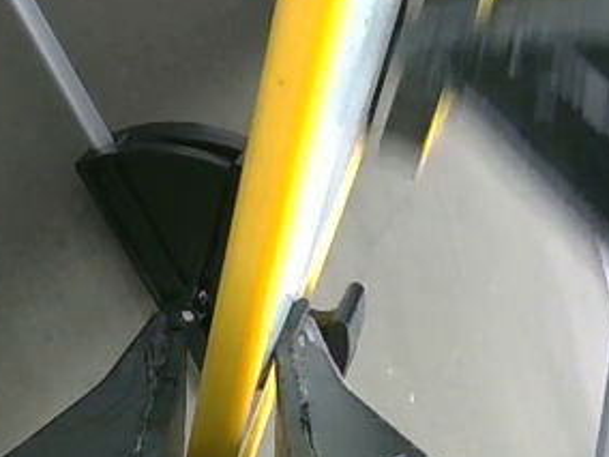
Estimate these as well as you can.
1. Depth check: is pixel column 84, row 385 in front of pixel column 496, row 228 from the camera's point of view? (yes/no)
yes
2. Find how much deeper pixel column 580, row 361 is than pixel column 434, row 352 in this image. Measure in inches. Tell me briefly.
Close to 11 inches.
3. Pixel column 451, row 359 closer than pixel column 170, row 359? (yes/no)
no
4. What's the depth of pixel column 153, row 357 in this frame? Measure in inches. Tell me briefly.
5 inches from the camera.
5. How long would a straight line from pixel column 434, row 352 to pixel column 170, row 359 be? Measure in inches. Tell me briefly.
Best guess: 9 inches.
